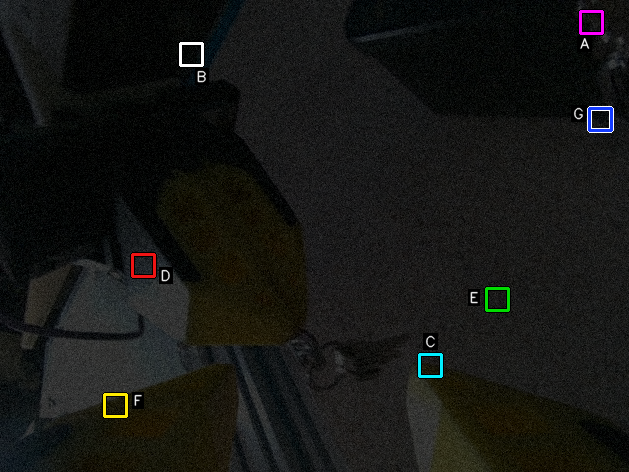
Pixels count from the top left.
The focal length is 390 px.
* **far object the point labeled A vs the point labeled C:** The point labeled A
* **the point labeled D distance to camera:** 122 millimeters
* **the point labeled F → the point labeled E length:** 174 millimeters
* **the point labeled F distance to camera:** 69 millimeters
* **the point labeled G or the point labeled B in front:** The point labeled B
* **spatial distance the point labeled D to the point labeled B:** 68 millimeters
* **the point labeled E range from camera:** 189 millimeters
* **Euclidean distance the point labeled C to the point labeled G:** 162 millimeters
